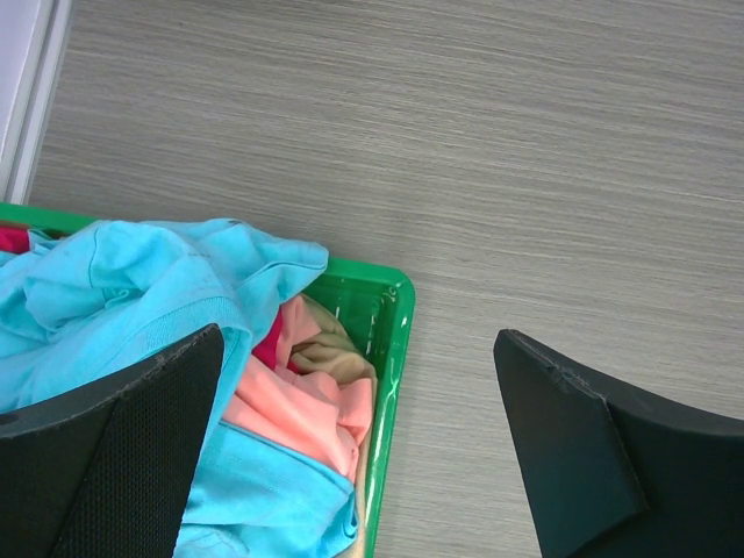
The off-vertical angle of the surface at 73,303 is 55°.
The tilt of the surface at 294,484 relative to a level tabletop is 36°.
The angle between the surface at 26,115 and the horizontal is 16°.
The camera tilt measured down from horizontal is 84°.
